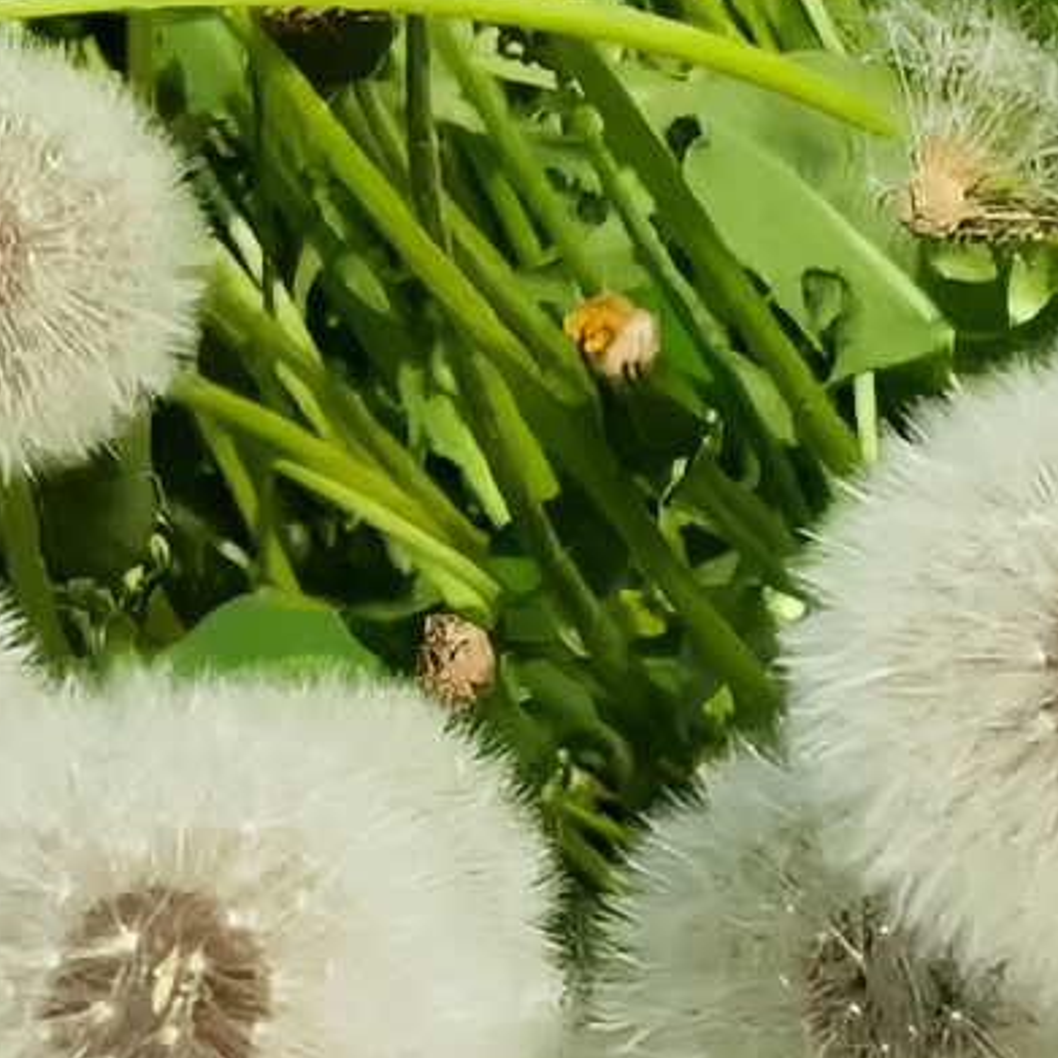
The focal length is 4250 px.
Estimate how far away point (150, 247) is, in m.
0.369
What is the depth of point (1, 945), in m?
0.280
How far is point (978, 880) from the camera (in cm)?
26.8
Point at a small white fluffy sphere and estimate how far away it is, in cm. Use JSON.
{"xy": [185, 989], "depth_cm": 27.6}
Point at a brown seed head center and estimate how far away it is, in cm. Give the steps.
Location: (161, 994)
Edges: (60, 956), (258, 1029)
Apparent size = sqrt((258 - 60)**2 + (1029 - 956)**2) = 211 px
True size ~ 1.4 cm
Distance from the camera = focal length * true size / apparent size = 4250 * 1.4 / 211 = 28.2 cm
